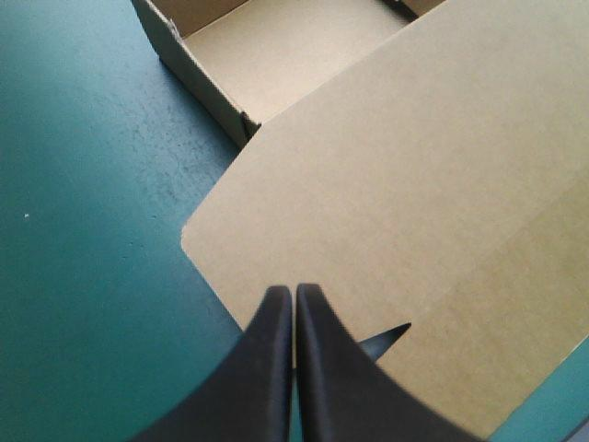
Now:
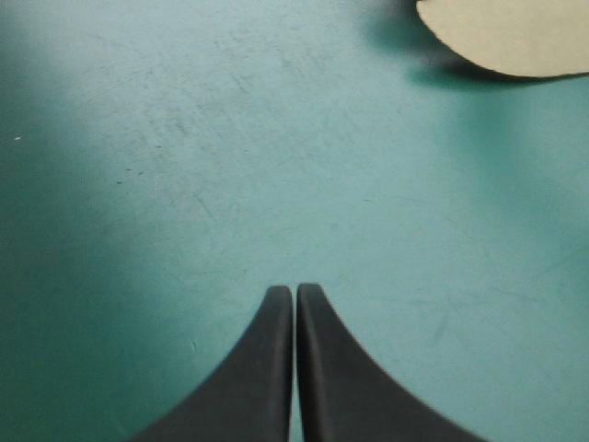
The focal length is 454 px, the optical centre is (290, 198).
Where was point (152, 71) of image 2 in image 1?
[137, 129]
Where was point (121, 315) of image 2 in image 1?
[143, 384]
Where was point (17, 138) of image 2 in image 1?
[26, 215]
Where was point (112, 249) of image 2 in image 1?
[128, 323]
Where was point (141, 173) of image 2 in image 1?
[142, 246]
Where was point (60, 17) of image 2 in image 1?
[39, 63]
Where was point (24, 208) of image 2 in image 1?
[47, 287]
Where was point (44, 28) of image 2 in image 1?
[26, 78]
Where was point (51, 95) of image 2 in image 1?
[49, 162]
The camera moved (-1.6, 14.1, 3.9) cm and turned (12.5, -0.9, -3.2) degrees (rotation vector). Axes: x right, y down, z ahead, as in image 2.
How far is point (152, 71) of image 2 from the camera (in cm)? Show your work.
Same point in image 1: (137, 129)
Lens distortion: small
Without the rotation = (137, 129) rotated by (-12.5, 0.9, 3.2) degrees = (148, 221)
Shift in y = 221 − 71 = 150 px
Pixels from centre = 221 − 198 = 23 px
Depth = (focal length × move down − pixels from centre × move ahead) ÷ shift = (454 × 14.1 − 23 × 3.9) ÷ 150 = (6401.4 − 89.7) ÷ 150 = 6311.7 ÷ 150 = 42.1 cm
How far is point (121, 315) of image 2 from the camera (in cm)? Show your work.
Same point in image 1: (143, 384)
Lens distortion: small
Without the rotation = (143, 384) rotated by (-12.5, 0.9, 3.2) degrees = (119, 502)
Shift in y = 502 − 315 = 187 px
Pixels from centre = 502 − 198 = 304 px
Depth = (focal length × move down − pixels from centre × move ahead) ÷ shift = (454 × 14.1 − 304 × 3.9) ÷ 187 = (6401.4 − 1185.6) ÷ 187 = 5215.8 ÷ 187 = 27.9 cm
